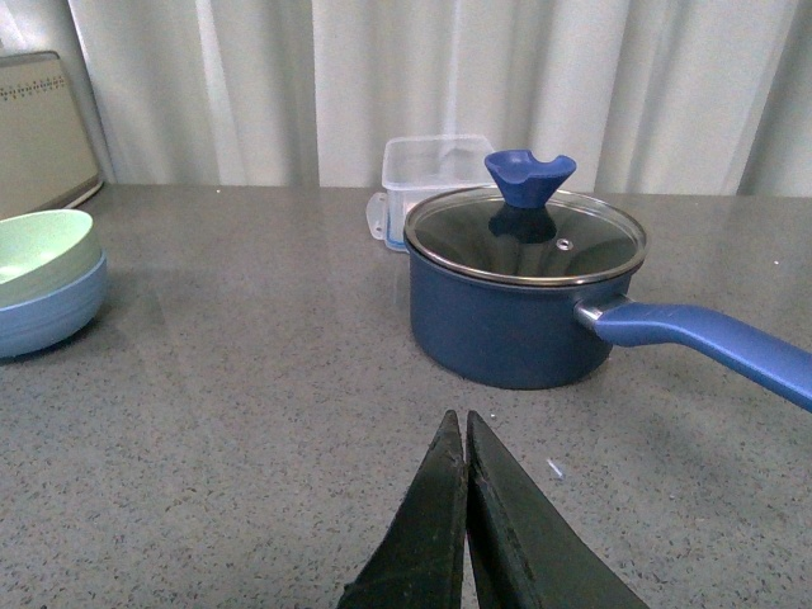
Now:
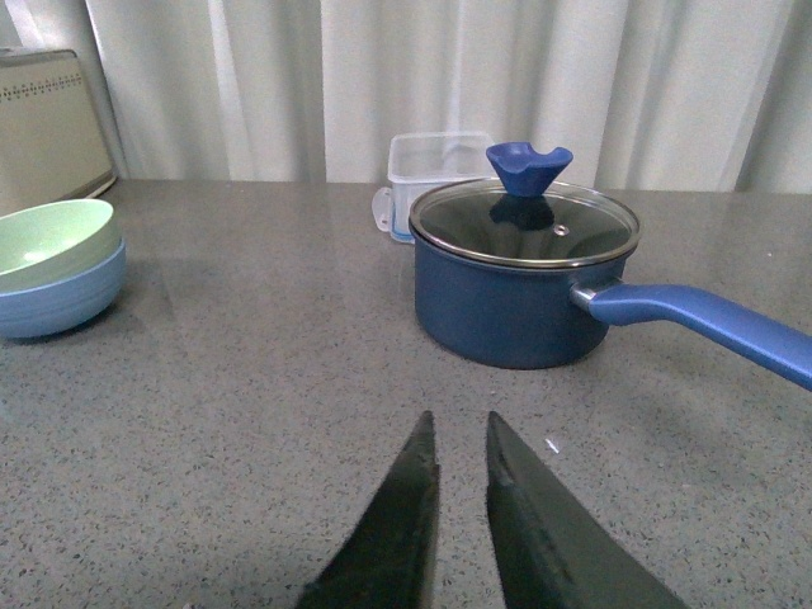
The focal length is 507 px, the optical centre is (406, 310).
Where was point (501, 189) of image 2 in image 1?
[500, 199]
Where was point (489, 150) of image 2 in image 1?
[487, 158]
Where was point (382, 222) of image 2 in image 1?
[376, 230]
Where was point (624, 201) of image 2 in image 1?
[627, 208]
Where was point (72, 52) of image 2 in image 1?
[55, 53]
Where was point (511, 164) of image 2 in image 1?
[511, 174]
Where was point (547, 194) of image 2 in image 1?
[548, 203]
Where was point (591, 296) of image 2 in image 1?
[597, 315]
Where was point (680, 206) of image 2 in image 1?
[683, 210]
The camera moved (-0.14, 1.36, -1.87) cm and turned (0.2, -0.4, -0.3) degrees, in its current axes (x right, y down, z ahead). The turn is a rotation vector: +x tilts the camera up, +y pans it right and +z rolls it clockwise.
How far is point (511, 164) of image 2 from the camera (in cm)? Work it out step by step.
Match in image 1: (511, 174)
Lens distortion: small
With the camera's turn undone = (511, 174) rotated by (-0.2, 0.4, 0.3) degrees = (515, 176)
Parallax in y = 176 - 164 = 12 px
Pixels from centre = 176 - 310 = -134 px
Depth = (focal length × move down - pixels from centre × move ahead) / parallax = (507 × 1.36 - (-134) × (-1.87)) / 12 = (689.52 - 250.58) / 12 = 438.94 / 12 = 36.6 cm
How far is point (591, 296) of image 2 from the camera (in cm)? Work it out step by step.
Match in image 1: (597, 315)
Lens distortion: small
With the camera's turn undone = (597, 315) rotated by (-0.2, 0.4, 0.3) degrees = (601, 318)
Parallax in y = 318 - 296 = 22 px
Pixels from centre = 318 - 310 = 8 px
Depth = (focal length × move down - pixels from centre × move ahead) / parallax = (507 × 1.36 - 8 × (-1.87)) / 22 = (689.52 - (-14.96)) / 22 = 704.48 / 22 = 32.0 cm
